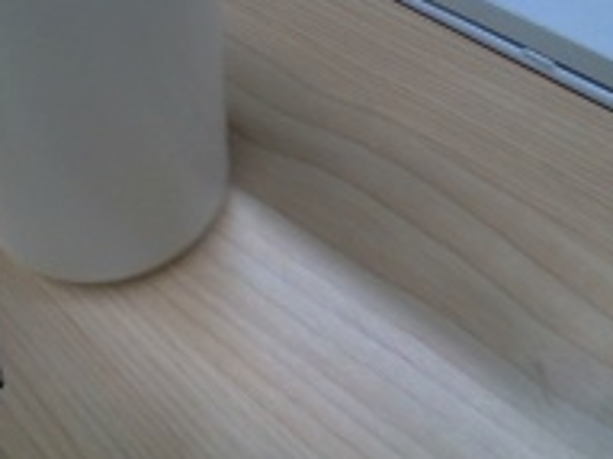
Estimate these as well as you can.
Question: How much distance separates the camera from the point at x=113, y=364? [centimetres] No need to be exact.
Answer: roughly 16 cm

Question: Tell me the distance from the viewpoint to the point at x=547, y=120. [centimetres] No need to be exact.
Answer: roughly 21 cm

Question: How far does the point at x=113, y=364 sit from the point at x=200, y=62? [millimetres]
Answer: roughly 72 mm

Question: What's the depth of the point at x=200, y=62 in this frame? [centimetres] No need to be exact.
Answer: roughly 14 cm

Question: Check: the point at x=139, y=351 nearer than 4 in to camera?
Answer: no

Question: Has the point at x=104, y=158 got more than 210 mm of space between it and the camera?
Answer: no

